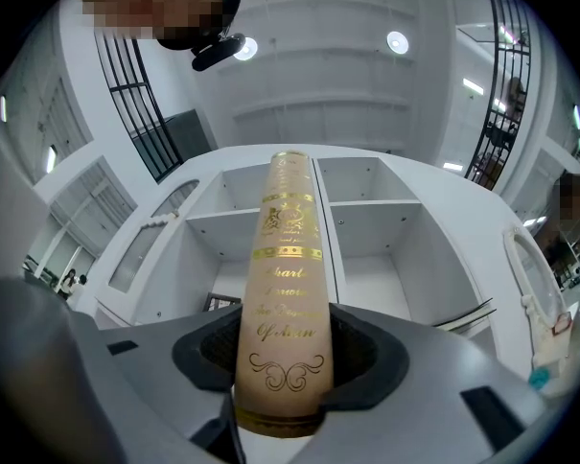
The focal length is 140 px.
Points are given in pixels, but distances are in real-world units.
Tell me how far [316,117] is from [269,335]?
4.565m

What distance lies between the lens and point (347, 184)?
611mm

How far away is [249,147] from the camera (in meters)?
1.906

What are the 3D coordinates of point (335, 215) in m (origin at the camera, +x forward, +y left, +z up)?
(0.356, -0.114, 0.043)

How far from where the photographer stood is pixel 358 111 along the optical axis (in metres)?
3.018

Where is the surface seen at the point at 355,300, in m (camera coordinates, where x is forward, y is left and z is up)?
(0.402, -0.203, -0.213)

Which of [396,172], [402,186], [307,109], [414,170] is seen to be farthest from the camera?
[307,109]

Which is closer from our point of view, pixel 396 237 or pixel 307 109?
pixel 396 237

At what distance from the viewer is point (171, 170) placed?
75.99 inches

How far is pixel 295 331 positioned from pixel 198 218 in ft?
1.414

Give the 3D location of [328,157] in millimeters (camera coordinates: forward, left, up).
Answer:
(534, -154, 299)

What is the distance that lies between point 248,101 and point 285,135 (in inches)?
54.81

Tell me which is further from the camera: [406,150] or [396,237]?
[406,150]

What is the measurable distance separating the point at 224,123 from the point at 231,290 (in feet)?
13.242

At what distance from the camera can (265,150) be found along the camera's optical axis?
1.607 m

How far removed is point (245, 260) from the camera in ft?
1.774

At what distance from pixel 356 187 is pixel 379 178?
113 millimetres

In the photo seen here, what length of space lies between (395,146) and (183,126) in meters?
6.217

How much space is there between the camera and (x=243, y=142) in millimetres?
3735

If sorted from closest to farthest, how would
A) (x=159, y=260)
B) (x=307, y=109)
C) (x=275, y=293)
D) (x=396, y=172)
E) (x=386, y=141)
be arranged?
1. (x=275, y=293)
2. (x=159, y=260)
3. (x=396, y=172)
4. (x=307, y=109)
5. (x=386, y=141)

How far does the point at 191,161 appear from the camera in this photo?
82.93 inches

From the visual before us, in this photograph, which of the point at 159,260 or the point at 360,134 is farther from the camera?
the point at 360,134

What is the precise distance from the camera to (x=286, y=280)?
7.1 cm
